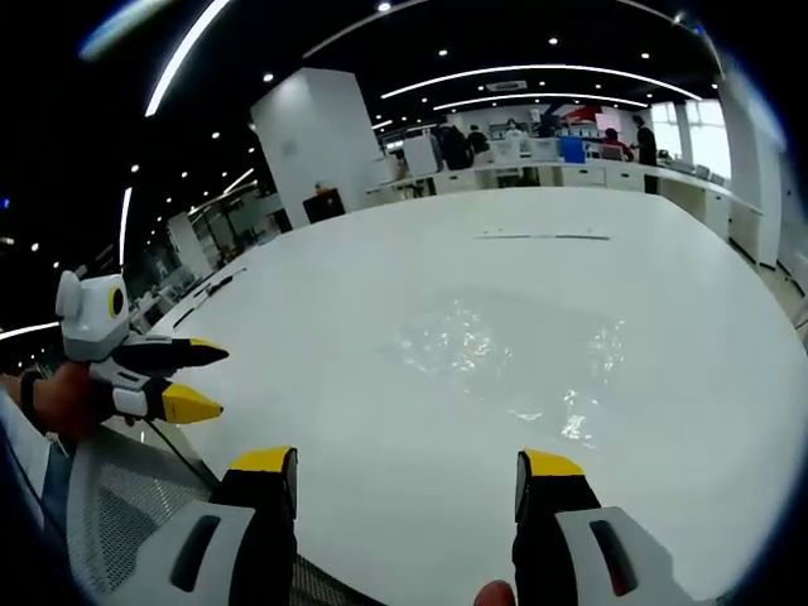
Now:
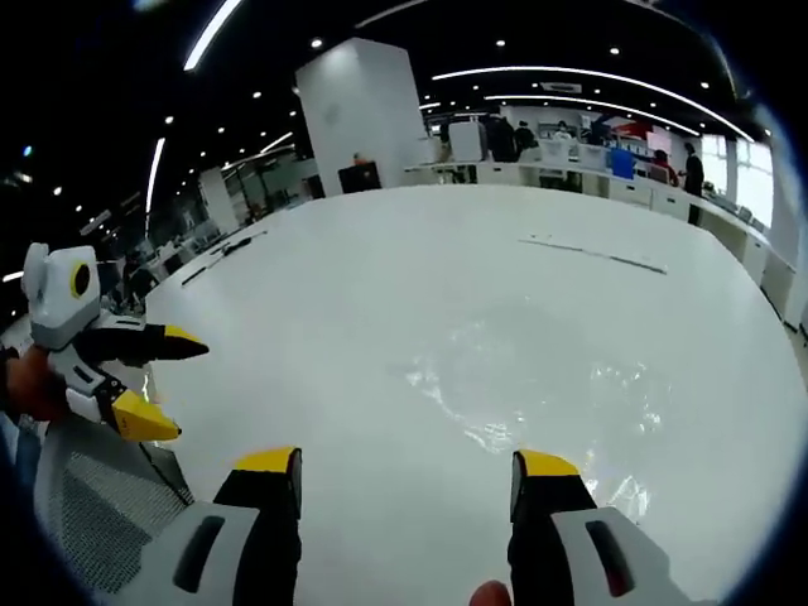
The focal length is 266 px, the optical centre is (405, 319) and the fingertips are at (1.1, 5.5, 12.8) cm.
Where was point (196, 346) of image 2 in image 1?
[218, 352]
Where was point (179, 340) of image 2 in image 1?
[204, 348]
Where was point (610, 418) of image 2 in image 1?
[577, 372]
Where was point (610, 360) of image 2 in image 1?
[573, 323]
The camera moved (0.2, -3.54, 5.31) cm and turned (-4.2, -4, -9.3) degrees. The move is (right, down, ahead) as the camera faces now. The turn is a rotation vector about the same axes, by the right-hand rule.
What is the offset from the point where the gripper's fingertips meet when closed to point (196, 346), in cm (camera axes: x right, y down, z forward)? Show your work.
In image 1: (218, 352)
Lens distortion: too large to triangulate
Estimated depth ≈ 19.4 cm
Right of the camera ≈ -19.9 cm
Down from the camera ≈ 2.6 cm
From the fingertips = (right, down, depth) − fingertips = (-19.9, 2.6, 19.4) − (1.1, 5.5, 12.8) = (-21.0, -2.9, 6.6) cm
Between the fingers? no
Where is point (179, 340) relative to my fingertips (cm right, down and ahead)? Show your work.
In image 1: (204, 348)
Lens distortion: too large to triangulate
Estimated depth ≈ 17.9 cm
Right of the camera ≈ -20.8 cm
Down from the camera ≈ 1.9 cm
From the fingertips = (right, down, depth) − fingertips = (-20.8, 1.9, 17.9) − (1.1, 5.5, 12.8) = (-21.9, -3.6, 5.1) cm
Between the fingers? no
